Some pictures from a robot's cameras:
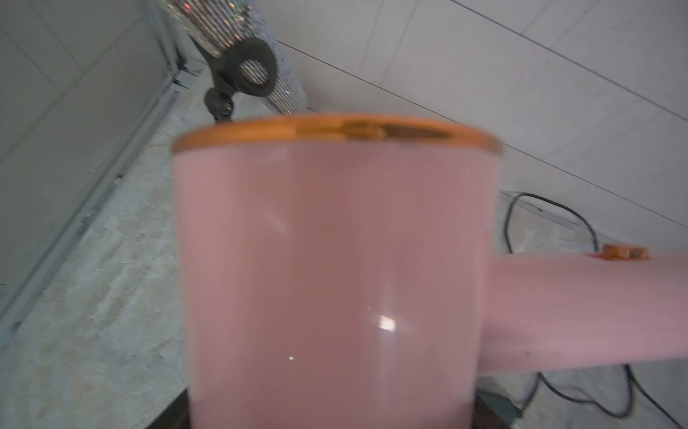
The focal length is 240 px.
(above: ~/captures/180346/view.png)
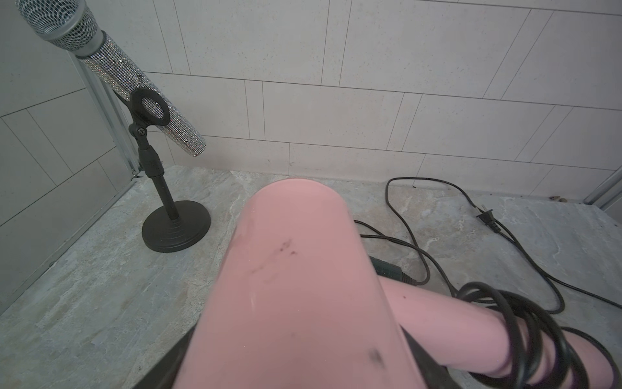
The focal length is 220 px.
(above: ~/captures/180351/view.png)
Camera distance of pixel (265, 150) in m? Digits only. 0.532
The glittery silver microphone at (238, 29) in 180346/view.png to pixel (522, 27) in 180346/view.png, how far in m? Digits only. 0.309
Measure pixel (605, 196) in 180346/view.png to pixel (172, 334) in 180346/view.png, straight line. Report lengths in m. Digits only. 0.709
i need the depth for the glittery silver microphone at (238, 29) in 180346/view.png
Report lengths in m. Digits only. 0.132
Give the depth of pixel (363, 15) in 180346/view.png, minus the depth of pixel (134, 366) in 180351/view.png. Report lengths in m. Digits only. 0.044
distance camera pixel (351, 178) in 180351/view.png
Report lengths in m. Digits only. 0.543
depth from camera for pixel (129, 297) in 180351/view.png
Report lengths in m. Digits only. 0.301
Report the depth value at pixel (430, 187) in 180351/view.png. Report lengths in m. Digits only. 0.521
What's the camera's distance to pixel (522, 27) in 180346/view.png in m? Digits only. 0.264
